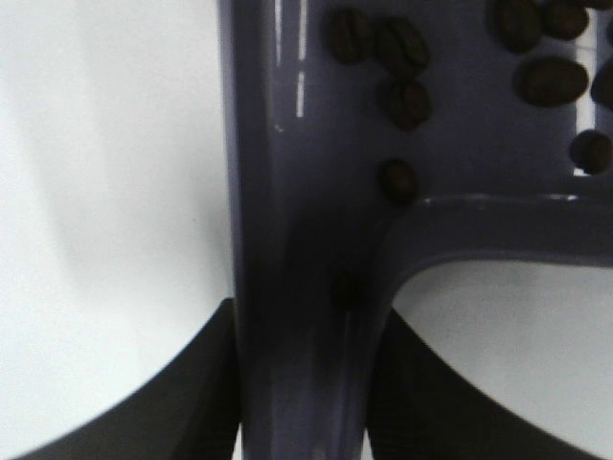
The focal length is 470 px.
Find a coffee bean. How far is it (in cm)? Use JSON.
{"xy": [552, 81], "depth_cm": 10.2}
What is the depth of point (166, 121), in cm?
10.4
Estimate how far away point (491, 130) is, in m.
0.107
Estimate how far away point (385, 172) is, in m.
0.109
